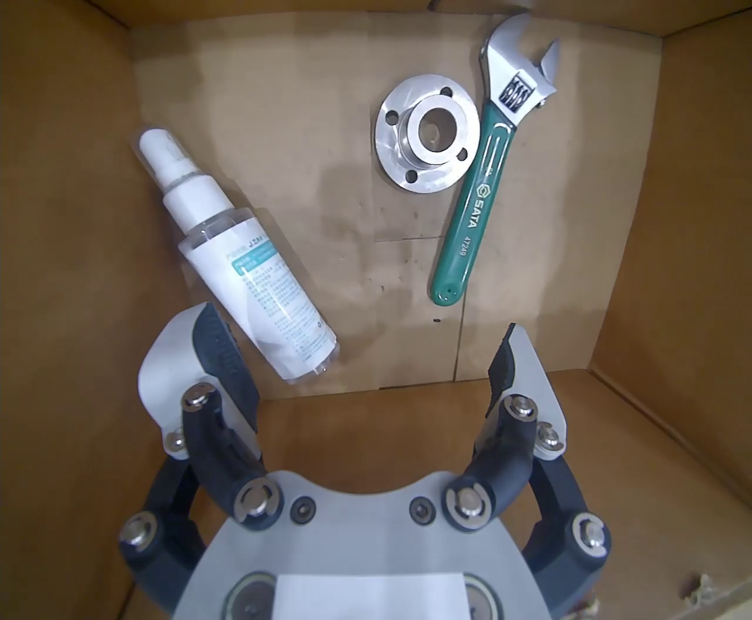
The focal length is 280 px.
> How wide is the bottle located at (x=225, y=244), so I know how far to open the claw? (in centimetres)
3.5cm
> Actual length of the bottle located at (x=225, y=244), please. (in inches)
5.3in
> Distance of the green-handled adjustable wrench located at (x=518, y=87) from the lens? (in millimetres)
135mm
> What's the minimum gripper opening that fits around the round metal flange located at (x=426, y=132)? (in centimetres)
5.5cm
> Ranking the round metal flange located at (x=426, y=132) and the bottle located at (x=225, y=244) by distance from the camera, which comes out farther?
the round metal flange
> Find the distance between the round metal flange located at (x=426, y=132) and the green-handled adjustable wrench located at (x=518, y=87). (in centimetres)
5.1cm
